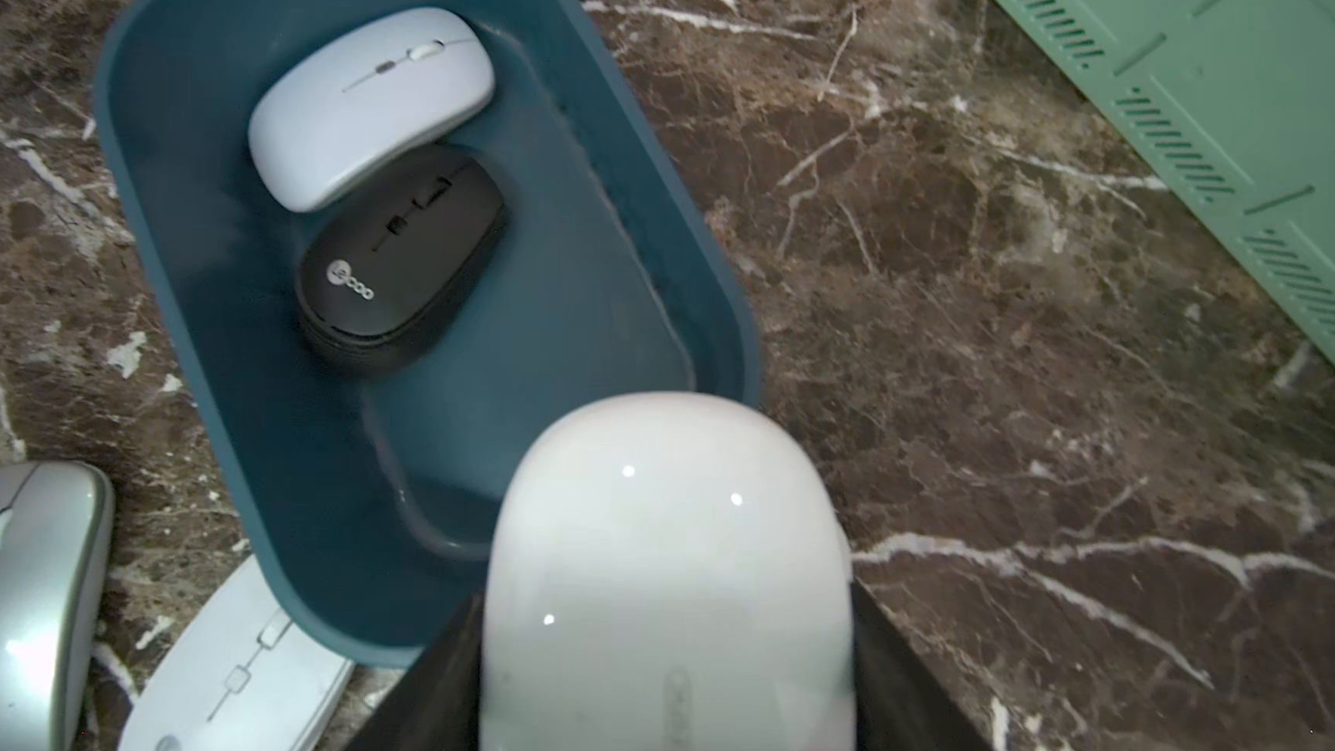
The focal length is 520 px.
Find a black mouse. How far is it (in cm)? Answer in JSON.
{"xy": [396, 258], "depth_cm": 20.8}
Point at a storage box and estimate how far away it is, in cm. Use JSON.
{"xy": [607, 307], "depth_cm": 23.4}
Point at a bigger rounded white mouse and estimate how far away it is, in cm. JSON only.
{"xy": [669, 625], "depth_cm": 7.5}
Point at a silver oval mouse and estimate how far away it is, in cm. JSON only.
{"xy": [41, 616], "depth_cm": 18.8}
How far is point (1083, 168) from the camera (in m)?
0.25
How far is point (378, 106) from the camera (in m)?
0.22
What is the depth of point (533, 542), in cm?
8.0
